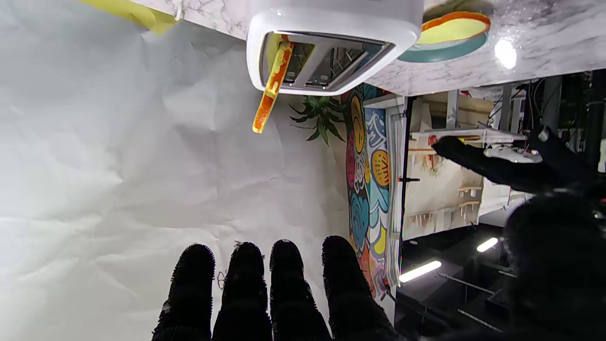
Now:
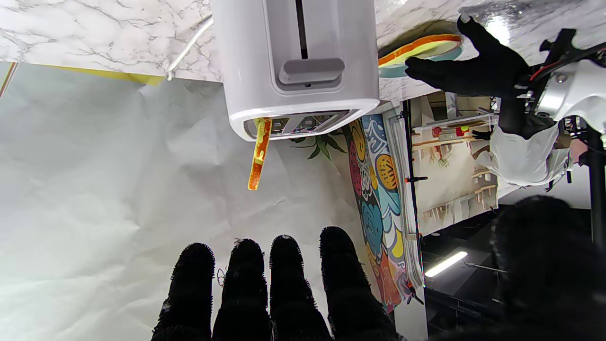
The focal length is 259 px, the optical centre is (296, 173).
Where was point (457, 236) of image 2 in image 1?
[433, 247]
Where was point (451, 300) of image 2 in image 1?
[420, 306]
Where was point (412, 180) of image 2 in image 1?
[404, 180]
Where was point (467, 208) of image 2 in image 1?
[449, 220]
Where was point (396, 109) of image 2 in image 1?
[400, 107]
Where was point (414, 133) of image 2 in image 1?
[410, 138]
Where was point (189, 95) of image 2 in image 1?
[194, 52]
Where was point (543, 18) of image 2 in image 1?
[574, 17]
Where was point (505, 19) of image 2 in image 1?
[537, 10]
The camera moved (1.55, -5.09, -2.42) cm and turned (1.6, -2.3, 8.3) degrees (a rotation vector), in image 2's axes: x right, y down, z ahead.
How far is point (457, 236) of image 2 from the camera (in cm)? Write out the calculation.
In image 1: (433, 247)
Lens distortion: small
With the camera's turn undone = (433, 247) rotated by (-1.6, 2.3, -8.3) degrees = (458, 235)
Disparity in x = 458 - 457 = 1 px, too small to triangulate
Depth ≈ 480.8 cm
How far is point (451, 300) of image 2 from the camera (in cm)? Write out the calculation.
In image 1: (420, 306)
Lens distortion: small
With the camera's turn undone = (420, 306) rotated by (-1.6, 2.3, -8.3) degrees = (454, 297)
Disparity in x = 454 - 451 = 3 px, too small to triangulate
Depth ≈ 351.9 cm
